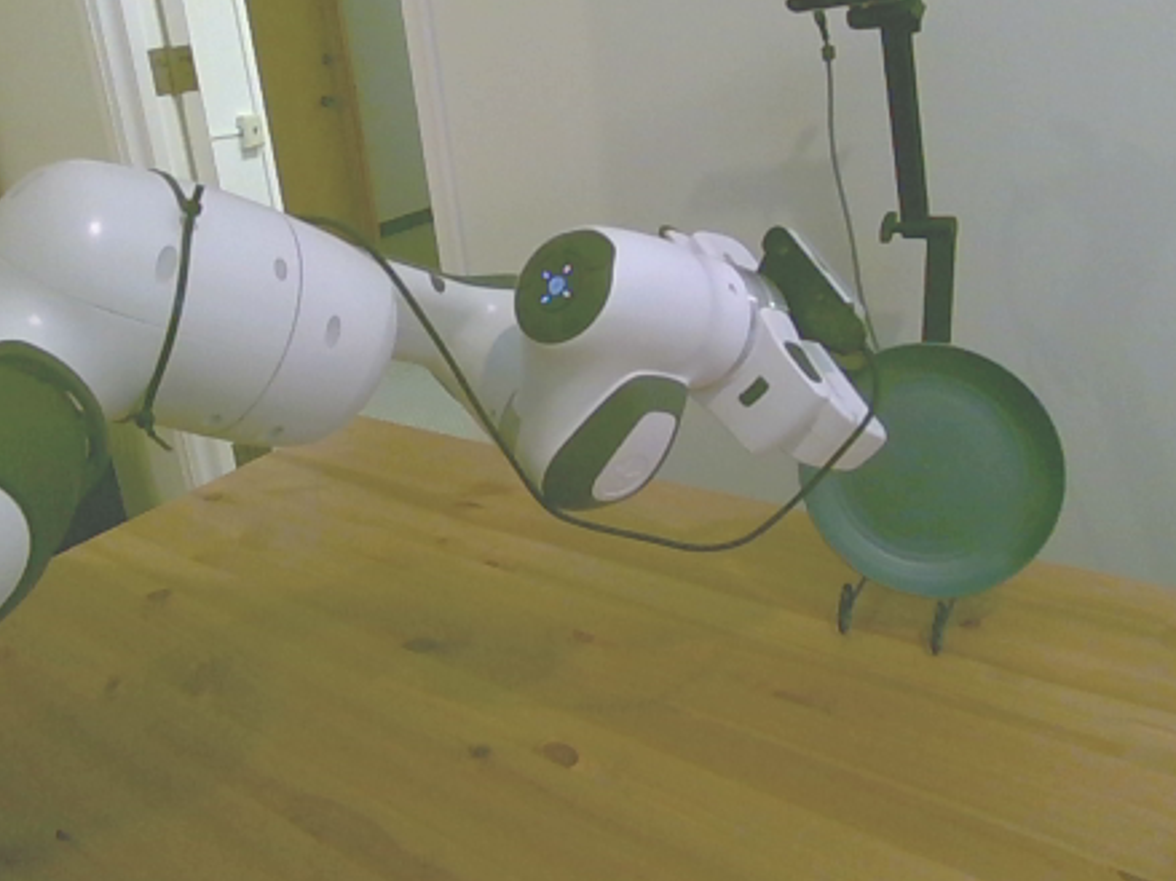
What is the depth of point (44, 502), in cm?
35.2
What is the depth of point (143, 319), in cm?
40.2
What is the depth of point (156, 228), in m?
0.409
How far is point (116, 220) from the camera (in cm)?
40.0
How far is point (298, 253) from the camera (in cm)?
45.5
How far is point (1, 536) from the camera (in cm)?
33.9
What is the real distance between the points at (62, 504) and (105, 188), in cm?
12.2
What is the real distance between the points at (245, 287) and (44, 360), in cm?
8.6
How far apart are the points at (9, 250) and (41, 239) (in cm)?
1.5
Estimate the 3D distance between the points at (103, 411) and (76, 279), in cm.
5.6
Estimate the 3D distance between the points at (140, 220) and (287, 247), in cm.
6.7
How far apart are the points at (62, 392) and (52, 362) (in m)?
0.011
